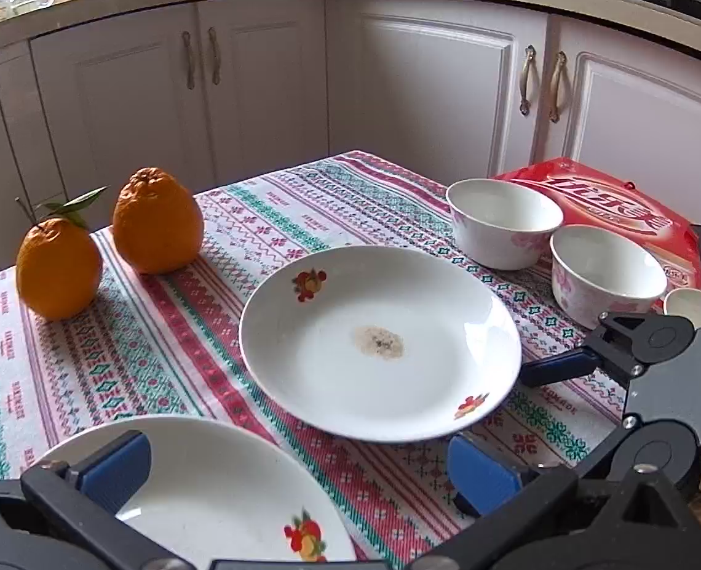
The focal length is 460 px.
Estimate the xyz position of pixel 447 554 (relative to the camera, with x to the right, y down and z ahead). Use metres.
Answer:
(0.017, 0.042, 0.063)

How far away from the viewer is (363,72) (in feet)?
3.608

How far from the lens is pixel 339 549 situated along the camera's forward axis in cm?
16.6

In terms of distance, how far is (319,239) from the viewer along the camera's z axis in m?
0.433

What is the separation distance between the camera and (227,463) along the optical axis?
0.676 ft

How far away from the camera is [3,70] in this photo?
62.5 centimetres

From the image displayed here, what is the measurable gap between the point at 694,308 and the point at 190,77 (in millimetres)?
1028

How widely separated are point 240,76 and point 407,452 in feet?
3.378

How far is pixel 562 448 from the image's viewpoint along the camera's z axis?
0.815 feet

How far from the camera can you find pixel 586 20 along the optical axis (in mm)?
643

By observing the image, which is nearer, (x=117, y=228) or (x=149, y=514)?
(x=149, y=514)

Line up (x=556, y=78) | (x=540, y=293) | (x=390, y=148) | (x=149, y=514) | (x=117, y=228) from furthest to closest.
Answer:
(x=390, y=148) > (x=556, y=78) > (x=540, y=293) > (x=117, y=228) > (x=149, y=514)

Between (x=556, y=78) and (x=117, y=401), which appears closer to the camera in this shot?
(x=117, y=401)

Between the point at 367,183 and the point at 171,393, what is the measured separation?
35.7 centimetres

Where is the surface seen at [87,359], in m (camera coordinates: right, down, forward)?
(-0.191, 0.052, 0.292)

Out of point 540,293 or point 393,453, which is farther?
point 540,293

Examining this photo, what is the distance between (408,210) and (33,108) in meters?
0.777

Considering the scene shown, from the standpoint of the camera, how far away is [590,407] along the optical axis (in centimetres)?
27.5

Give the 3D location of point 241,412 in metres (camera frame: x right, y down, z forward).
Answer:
(-0.065, 0.077, 0.264)

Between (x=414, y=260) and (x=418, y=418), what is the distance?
0.133 metres

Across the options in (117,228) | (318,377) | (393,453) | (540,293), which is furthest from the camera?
(540,293)

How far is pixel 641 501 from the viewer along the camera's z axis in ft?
0.240

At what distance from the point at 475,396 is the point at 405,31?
37.06 inches
